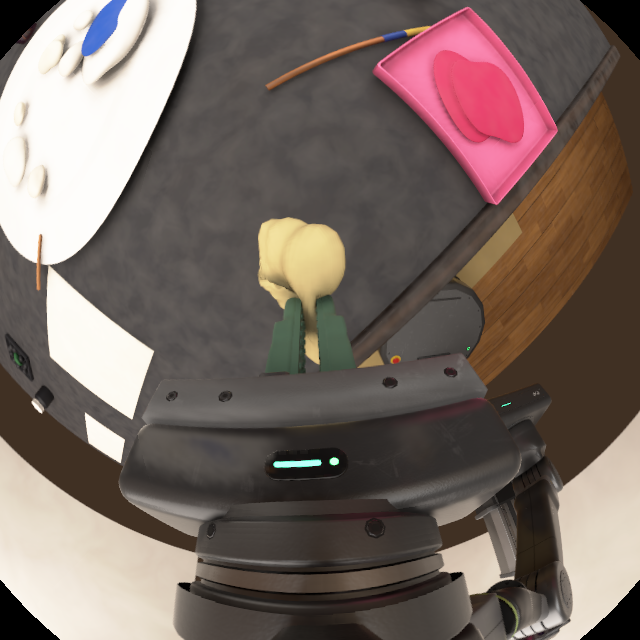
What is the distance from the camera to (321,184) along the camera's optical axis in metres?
0.294

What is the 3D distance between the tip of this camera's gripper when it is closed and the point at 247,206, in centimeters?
22.3

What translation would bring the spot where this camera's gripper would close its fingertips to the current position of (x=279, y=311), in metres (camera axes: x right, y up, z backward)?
(-0.058, 0.006, -0.225)

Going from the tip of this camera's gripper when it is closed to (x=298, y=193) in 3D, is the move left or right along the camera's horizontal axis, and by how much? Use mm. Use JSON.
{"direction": "left", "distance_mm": 22}

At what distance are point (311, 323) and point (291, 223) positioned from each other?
0.063 meters

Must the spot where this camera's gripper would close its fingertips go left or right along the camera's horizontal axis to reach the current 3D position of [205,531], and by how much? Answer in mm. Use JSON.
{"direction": "left", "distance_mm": 18}

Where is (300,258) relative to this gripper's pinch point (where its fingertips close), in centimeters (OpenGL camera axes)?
(-0.4, 2.7, 2.9)

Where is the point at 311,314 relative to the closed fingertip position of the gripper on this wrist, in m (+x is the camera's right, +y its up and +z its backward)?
(0.001, -0.004, 0.020)

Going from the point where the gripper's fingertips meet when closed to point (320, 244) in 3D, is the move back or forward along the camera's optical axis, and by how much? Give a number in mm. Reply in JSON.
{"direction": "back", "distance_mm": 32}

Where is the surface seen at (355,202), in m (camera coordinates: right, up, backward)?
(0.048, 0.159, -0.308)

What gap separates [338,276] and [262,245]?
0.057m

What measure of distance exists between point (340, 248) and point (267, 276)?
5.5 cm

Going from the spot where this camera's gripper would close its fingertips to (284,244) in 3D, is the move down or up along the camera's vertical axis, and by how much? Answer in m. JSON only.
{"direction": "up", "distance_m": 0.038}

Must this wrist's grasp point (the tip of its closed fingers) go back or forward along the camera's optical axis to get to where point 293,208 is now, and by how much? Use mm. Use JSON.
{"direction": "forward", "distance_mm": 146}

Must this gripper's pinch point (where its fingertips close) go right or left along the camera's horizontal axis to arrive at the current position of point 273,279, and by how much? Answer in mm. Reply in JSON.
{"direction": "left", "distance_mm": 25}

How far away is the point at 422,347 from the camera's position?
3.484 ft

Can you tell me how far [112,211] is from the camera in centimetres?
27.8

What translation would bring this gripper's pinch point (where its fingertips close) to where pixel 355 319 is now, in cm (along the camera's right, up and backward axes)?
(6.4, -0.6, -23.9)

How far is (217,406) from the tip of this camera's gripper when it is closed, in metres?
0.105

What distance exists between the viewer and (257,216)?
1.024 ft
